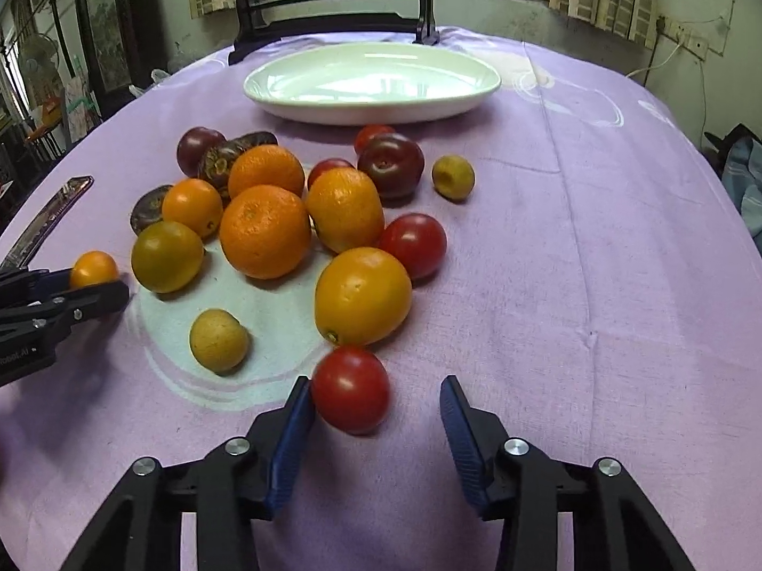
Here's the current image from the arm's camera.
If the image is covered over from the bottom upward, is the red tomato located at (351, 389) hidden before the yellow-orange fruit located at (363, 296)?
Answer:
yes
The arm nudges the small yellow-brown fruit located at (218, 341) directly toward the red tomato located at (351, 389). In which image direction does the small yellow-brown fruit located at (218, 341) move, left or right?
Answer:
right
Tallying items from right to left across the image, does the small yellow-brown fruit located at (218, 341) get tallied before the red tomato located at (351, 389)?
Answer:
no
